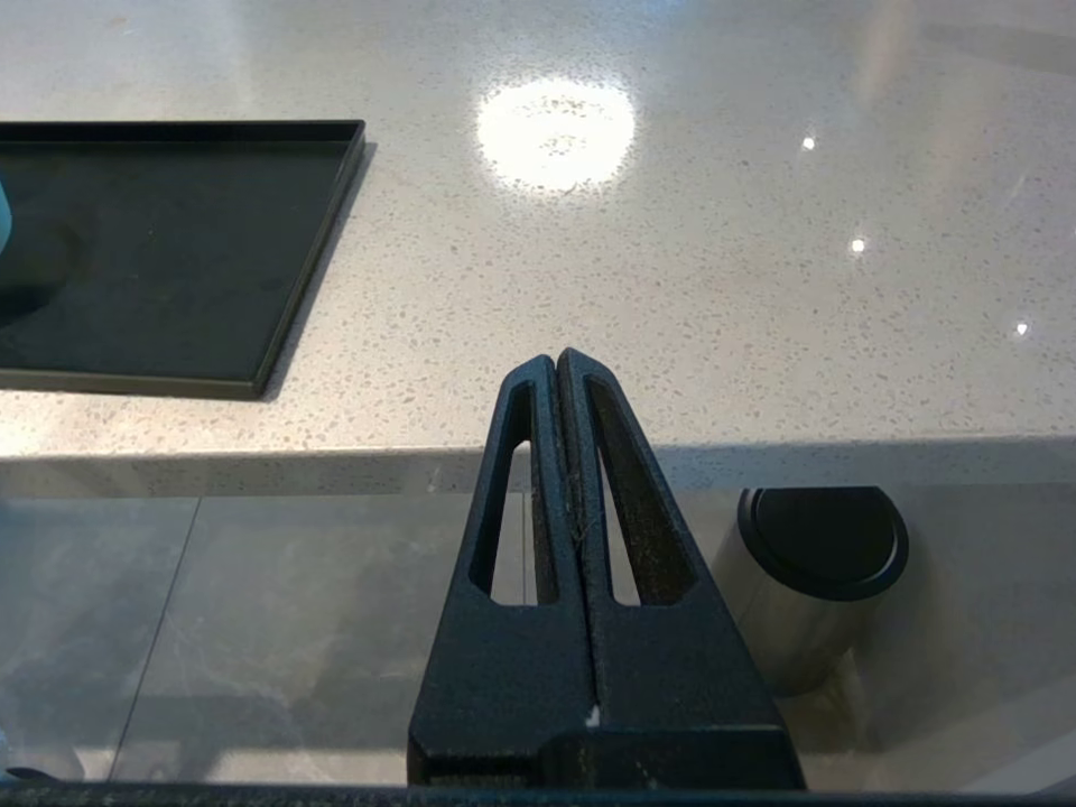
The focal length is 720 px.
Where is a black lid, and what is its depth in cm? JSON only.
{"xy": [823, 534], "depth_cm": 81.1}
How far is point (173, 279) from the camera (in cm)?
39.5
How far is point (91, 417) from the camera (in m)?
0.34
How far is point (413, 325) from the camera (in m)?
0.37
